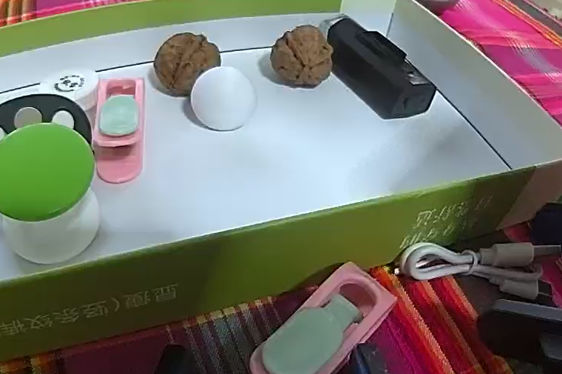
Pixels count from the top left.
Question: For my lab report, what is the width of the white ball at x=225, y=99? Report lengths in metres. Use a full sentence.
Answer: The white ball at x=225, y=99 measures 0.026 metres across.

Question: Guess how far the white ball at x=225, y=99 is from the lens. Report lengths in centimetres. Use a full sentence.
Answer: The white ball at x=225, y=99 has a depth from the camera of 17.6 centimetres.

